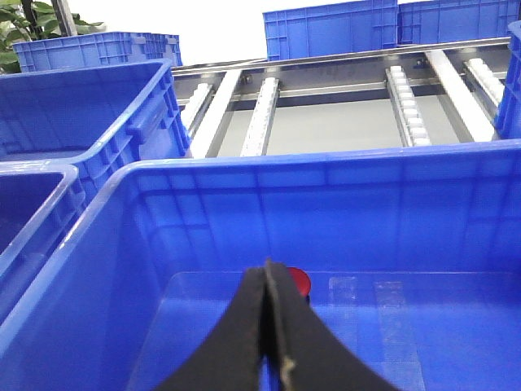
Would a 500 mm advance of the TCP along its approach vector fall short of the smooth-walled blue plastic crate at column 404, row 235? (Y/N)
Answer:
N
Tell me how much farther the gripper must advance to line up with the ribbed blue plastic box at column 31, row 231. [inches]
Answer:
roughly 7.5 in
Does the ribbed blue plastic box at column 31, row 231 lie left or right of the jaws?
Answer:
left
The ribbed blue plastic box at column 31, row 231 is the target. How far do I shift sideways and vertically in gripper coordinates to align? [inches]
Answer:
left by 7.2 in and down by 2.9 in
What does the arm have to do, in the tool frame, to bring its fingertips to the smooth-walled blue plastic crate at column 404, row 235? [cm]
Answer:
right by 14.7 cm, down by 12.0 cm and forward by 26.6 cm
